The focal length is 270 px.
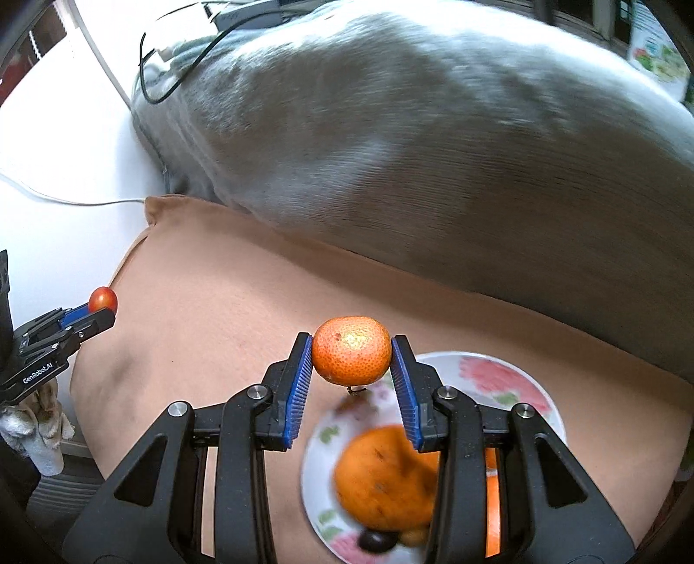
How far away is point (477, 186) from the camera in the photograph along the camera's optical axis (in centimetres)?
10.0

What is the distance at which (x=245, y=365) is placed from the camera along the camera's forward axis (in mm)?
216

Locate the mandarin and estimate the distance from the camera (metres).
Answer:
(351, 349), 0.104 metres

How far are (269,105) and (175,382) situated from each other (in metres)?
0.270

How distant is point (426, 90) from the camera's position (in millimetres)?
80

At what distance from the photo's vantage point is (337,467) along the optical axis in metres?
0.128

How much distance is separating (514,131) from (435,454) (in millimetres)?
150

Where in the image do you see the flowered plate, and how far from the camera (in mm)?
(521, 391), 136 mm

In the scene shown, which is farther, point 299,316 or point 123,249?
point 123,249

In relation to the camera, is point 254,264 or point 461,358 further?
point 254,264

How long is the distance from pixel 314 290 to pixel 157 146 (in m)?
0.322

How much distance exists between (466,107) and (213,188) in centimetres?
31.7

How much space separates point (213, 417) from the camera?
0.221ft

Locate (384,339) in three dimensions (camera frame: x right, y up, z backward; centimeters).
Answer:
(1.5, -2.8, -11.1)

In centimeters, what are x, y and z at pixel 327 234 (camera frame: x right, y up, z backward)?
(-1.5, 2.9, -19.5)

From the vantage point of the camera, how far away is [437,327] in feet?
0.634

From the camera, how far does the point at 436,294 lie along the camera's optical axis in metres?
0.202

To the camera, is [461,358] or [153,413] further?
[153,413]

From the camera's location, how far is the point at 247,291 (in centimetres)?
25.2
